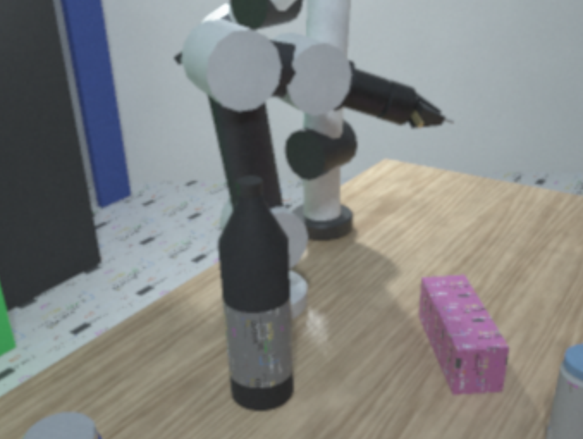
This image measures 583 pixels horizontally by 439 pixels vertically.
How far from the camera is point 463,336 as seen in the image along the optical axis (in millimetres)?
882

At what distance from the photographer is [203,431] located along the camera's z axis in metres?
0.834

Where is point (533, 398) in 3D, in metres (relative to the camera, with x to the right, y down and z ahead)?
(0.324, 0.240, 0.875)

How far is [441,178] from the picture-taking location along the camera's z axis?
1.614 m

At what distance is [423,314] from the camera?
1.025m

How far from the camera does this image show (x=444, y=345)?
0.915 m

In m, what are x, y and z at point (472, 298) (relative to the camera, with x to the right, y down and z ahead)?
(0.265, 0.117, 0.969)

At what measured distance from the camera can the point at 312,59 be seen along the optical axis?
974 mm

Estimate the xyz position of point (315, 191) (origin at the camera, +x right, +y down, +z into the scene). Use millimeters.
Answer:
(47, -53, 1306)

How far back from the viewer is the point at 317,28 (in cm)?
117.2

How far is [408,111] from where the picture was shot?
3.505ft

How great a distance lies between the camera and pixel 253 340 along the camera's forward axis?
2.683ft
